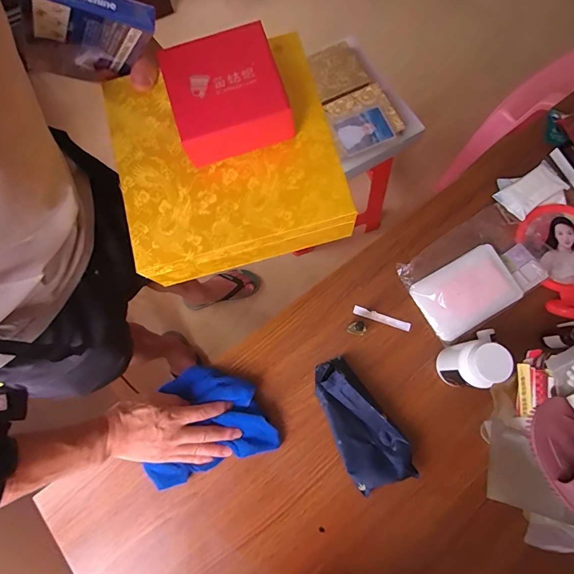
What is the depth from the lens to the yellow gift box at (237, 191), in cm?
41.4
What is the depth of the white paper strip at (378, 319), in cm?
56.4
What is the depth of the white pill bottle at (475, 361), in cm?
49.1
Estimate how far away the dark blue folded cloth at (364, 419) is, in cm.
50.2
